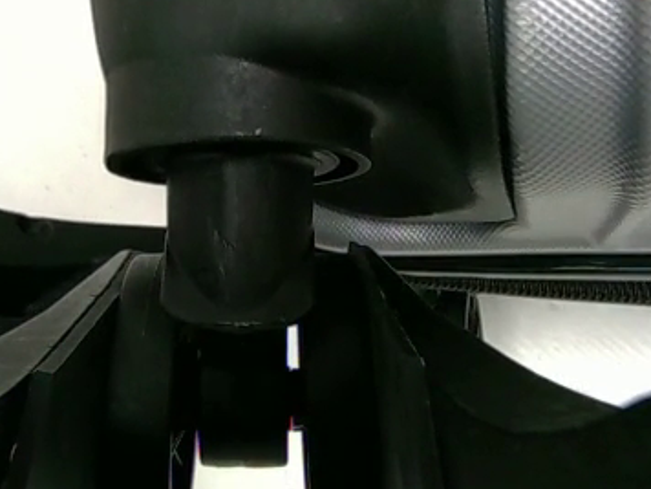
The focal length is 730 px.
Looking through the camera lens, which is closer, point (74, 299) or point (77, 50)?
point (74, 299)

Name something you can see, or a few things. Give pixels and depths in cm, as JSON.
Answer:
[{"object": "wheel", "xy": [244, 414], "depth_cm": 11.3}]

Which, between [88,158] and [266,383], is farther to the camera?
[88,158]

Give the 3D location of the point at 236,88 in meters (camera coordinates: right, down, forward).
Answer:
(-0.012, -0.021, 0.095)

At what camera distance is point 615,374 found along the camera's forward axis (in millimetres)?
286

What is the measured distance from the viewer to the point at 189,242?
0.102m

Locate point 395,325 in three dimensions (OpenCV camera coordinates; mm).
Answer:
(9, 11, 100)

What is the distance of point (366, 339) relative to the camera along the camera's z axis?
4.57 inches

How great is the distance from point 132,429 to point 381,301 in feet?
0.136

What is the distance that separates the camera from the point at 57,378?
0.084m

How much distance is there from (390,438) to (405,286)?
2.7 cm

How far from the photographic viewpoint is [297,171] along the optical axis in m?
0.103

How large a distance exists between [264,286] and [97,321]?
0.082ft

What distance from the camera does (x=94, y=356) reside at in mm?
101

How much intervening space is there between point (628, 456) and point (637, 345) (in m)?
0.265

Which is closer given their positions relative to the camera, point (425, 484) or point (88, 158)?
point (425, 484)

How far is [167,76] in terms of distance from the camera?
96 millimetres

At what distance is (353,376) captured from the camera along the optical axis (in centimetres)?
11.1
